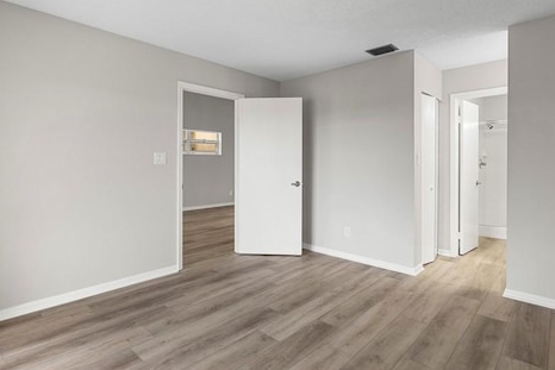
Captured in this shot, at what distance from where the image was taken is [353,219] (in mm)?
3868

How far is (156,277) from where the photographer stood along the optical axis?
3404 mm

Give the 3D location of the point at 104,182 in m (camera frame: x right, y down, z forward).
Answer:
(-1.63, -0.03, 3.01)

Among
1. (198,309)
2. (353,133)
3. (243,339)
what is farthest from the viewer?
(353,133)

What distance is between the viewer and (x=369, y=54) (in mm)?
3402

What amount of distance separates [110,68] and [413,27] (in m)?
2.89

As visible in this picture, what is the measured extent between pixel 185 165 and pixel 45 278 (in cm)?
496

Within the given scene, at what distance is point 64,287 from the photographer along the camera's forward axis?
112 inches

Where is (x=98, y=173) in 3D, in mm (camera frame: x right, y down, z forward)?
(-1662, -120, 2970)

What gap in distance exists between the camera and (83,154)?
113 inches

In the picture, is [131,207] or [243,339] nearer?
[243,339]

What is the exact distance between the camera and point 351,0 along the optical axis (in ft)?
7.50

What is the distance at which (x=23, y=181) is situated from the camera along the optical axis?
259cm

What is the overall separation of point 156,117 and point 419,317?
313 cm

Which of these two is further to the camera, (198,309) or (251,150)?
(251,150)

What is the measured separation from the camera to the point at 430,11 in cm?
240

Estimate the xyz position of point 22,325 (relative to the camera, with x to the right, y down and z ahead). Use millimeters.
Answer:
(-1905, 1046, 2472)

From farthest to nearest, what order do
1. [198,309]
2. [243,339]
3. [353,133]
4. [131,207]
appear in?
1. [353,133]
2. [131,207]
3. [198,309]
4. [243,339]

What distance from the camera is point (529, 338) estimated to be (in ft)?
6.91

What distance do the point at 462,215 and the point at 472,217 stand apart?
0.36 metres

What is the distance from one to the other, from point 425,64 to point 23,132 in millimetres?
4022

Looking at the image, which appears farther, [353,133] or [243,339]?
[353,133]

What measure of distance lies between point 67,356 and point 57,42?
8.06ft
